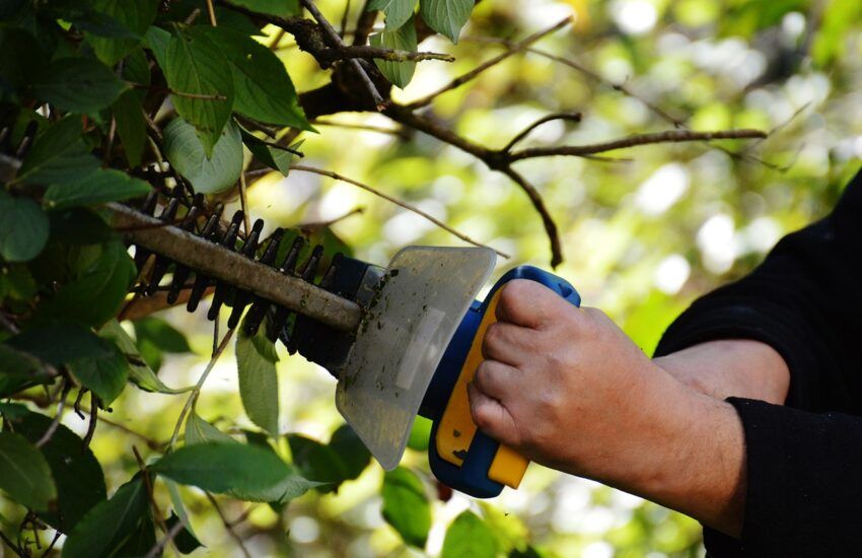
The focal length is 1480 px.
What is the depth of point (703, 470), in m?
0.855
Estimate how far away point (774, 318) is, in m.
1.103
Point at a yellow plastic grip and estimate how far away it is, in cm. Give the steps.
Pixel: (462, 419)
Endpoints: (489, 478), (495, 293)
Size in the image = √((495 − 489)² + (478 − 293)²) = 185 px
Real size ≈ 10.5 cm
Depth = focal length × real size ÷ size in the image = 1480 × 10.5 ÷ 185 = 84.0 cm
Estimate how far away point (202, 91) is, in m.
0.689
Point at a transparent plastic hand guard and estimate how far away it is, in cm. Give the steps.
Pixel: (407, 342)
Endpoints: (362, 439), (449, 249)
Size in the image = √((449 − 362)² + (439 − 249)²) = 209 px
Real size ≈ 11.5 cm
Depth = focal length × real size ÷ size in the image = 1480 × 11.5 ÷ 209 = 81.4 cm
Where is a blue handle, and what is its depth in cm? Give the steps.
Pixel: (450, 375)
Endpoints: (446, 483), (519, 266)
Size in the image = √((519 − 446)² + (483 − 266)²) = 229 px
Real size ≈ 13.0 cm
Depth = focal length × real size ÷ size in the image = 1480 × 13.0 ÷ 229 = 84.0 cm
